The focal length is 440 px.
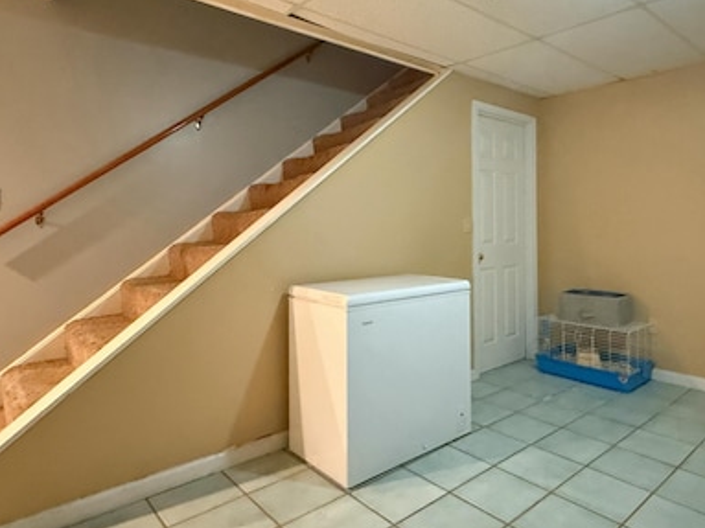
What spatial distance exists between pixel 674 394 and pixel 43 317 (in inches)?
163

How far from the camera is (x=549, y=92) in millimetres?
3548

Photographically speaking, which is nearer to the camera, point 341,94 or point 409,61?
point 409,61

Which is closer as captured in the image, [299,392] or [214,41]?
[299,392]

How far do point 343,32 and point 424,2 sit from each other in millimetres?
640

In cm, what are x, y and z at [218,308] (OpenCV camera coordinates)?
(-63, 20, 246)

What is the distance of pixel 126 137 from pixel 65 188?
47cm

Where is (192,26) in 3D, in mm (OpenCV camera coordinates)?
(-1101, -1730, 3311)

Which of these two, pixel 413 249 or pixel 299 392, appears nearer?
pixel 299 392

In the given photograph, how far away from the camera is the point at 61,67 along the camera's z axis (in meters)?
2.98

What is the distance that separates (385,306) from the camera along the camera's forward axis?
2249mm

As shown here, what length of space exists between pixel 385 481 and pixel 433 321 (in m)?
0.80

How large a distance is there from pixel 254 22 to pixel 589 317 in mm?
3518

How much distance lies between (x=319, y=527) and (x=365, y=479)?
34 centimetres

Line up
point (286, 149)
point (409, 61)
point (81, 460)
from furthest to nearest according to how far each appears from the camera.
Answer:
point (286, 149), point (409, 61), point (81, 460)

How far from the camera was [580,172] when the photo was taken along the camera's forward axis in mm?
3488

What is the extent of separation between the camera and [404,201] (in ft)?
9.98

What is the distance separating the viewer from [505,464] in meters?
2.29

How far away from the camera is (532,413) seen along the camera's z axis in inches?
111

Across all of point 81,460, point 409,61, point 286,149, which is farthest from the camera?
point 286,149

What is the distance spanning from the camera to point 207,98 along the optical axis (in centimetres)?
339

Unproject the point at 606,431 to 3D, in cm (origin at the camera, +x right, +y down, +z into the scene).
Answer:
(153, 99, 249)

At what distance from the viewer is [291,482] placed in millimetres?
2379
